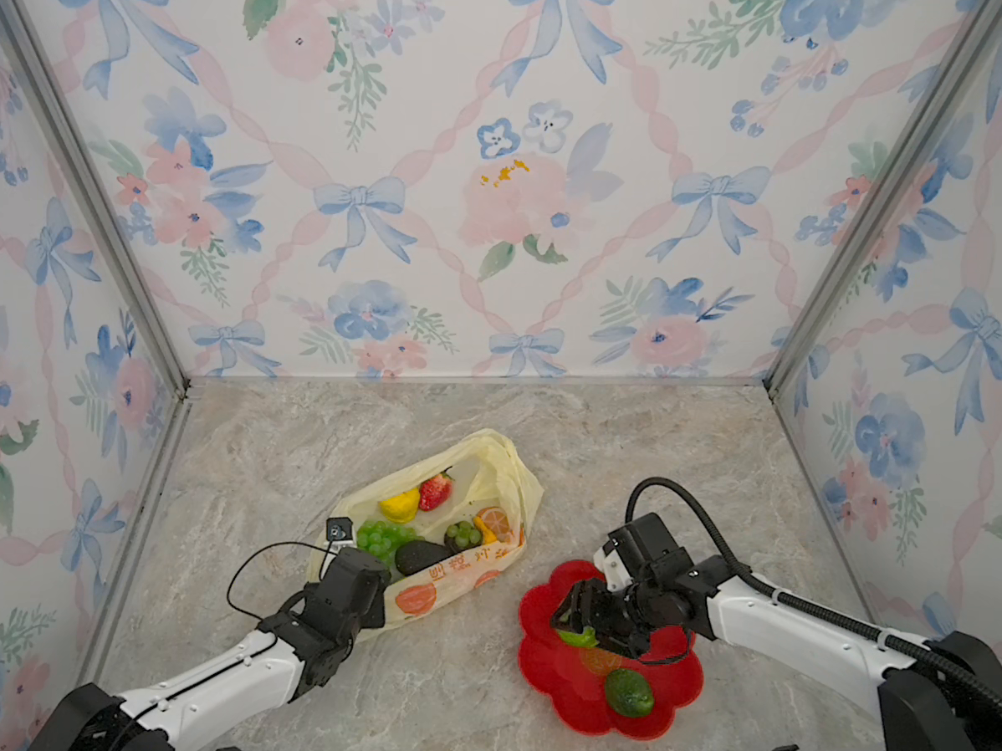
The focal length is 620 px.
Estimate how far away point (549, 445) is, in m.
1.137
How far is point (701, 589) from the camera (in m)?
0.623
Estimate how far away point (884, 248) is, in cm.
97.2
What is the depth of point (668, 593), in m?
0.657
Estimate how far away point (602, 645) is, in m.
0.842
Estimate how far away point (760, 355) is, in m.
1.228
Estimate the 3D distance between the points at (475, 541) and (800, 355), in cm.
74.6
